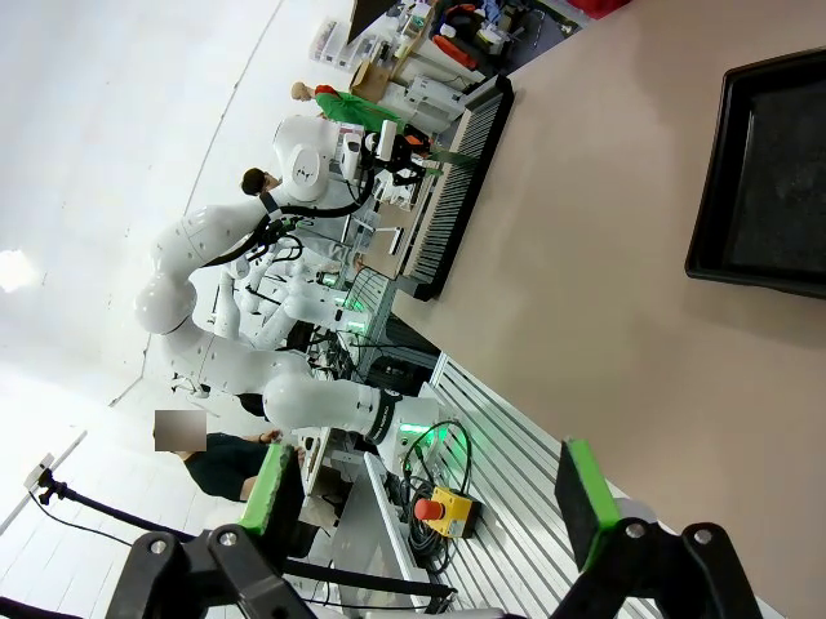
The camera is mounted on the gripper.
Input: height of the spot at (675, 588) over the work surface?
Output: 19.3 centimetres
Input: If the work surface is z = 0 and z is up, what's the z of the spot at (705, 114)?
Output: 0.0 centimetres
